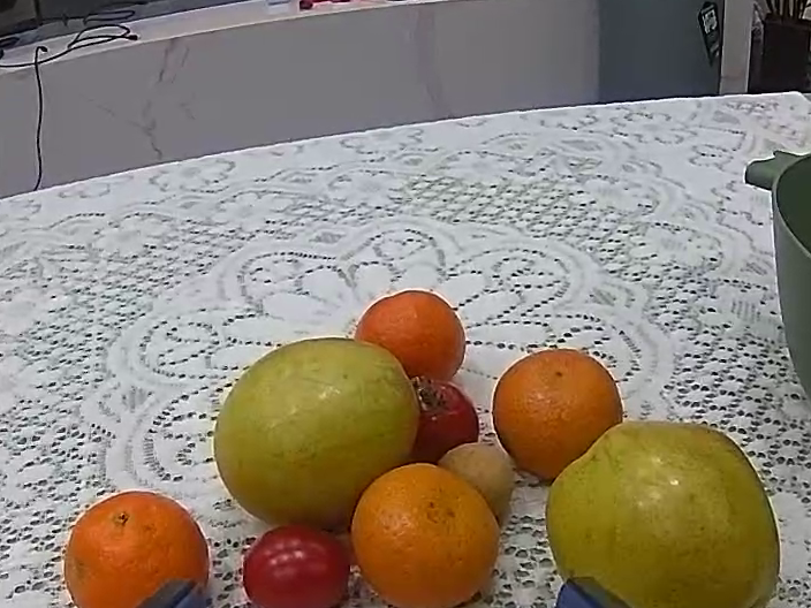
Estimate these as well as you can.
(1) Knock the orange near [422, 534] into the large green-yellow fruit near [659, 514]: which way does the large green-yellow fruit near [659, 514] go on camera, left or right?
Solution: right
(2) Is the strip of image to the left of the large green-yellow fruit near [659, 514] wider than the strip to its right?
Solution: yes
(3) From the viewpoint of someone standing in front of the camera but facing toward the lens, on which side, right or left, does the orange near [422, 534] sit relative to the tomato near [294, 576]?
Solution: left
